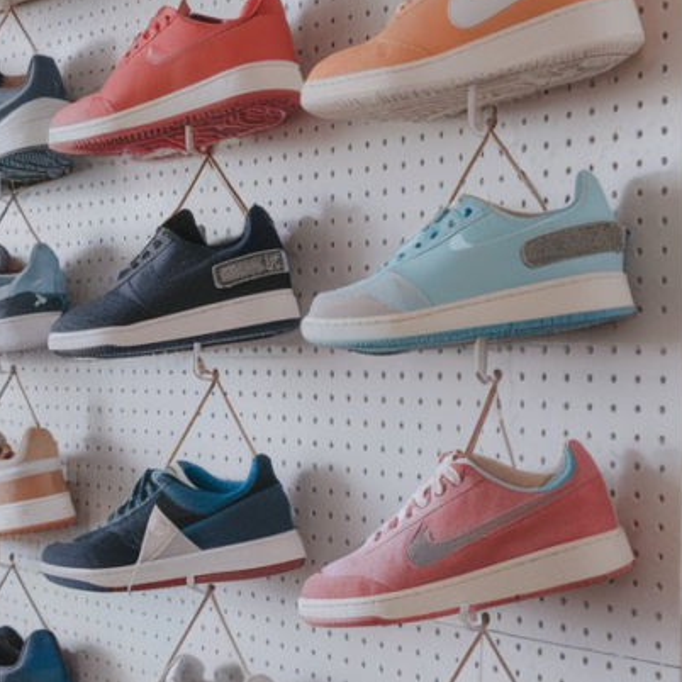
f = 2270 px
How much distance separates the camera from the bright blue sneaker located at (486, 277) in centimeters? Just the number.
185

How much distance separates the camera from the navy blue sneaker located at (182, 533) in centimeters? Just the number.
217

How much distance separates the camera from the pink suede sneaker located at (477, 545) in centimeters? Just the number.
185

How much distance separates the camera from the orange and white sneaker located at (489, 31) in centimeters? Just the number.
186

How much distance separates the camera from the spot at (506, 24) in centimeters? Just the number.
185

